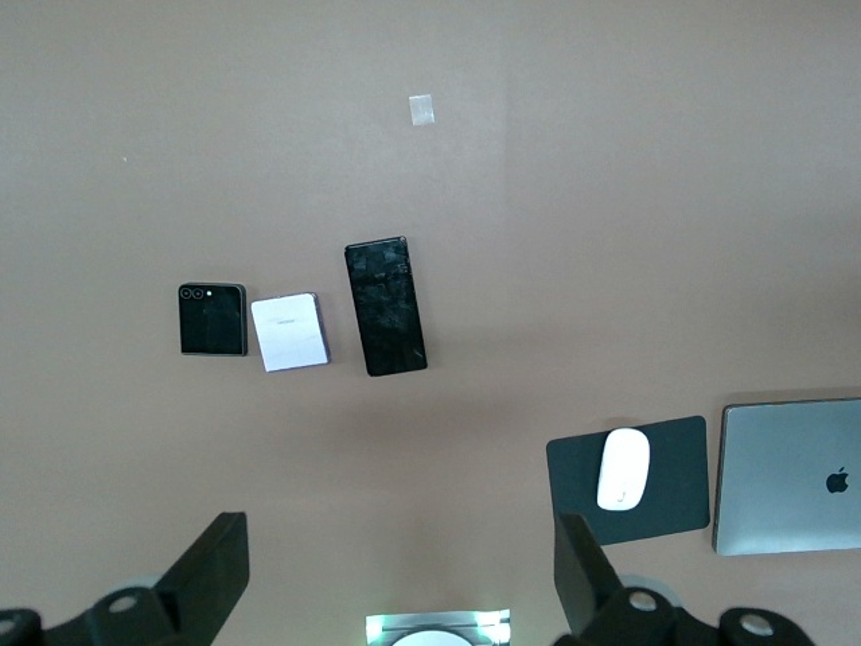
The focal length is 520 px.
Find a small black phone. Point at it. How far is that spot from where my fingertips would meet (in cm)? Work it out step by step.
Where the fingertips would meet: pixel (402, 526), depth ≈ 16.4 cm
Small black phone: pixel (378, 265), depth ≈ 59.1 cm
Ahead = object depth − fingertip depth = 59.1 − 16.4 = 42.7 cm
Right of the fingertips ≈ -5.3 cm
Down from the fingertips ≈ -13.4 cm
Total distance = √(ahead² + right² + down²) = √(42.7² + (-5.3)² + (-13.4)²) = 45.1 cm
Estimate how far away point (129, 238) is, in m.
0.584
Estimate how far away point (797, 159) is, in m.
0.593
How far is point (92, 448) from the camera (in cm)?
63.4
